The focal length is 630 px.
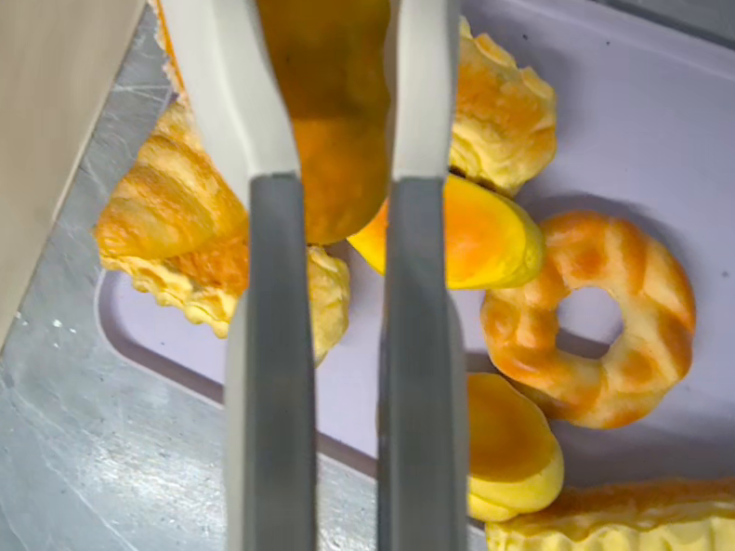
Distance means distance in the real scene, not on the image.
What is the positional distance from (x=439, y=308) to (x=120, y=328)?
0.33 metres

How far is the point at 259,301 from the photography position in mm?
75

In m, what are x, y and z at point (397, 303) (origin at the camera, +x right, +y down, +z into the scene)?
(0.004, 0.003, 0.077)

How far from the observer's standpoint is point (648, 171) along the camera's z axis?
34.3 centimetres

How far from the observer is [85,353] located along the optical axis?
0.38m

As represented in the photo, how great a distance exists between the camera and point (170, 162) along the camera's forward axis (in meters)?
0.29

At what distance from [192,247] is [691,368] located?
26.4cm

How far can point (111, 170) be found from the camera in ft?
1.24

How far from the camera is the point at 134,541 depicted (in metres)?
0.37

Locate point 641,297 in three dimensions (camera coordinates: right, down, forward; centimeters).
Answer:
(13.6, 1.0, 31.9)

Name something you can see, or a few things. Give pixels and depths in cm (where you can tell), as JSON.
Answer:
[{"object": "lilac tray", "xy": [714, 185], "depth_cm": 34.0}, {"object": "ring", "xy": [593, 320]}]

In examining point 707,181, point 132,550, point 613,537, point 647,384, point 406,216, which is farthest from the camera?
point 132,550

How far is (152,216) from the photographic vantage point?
28.6 cm

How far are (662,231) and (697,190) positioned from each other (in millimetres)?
28

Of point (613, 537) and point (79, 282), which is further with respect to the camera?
point (79, 282)

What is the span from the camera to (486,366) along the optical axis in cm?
34.6

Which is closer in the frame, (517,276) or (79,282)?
(517,276)

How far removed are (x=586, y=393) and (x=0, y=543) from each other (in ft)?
1.16
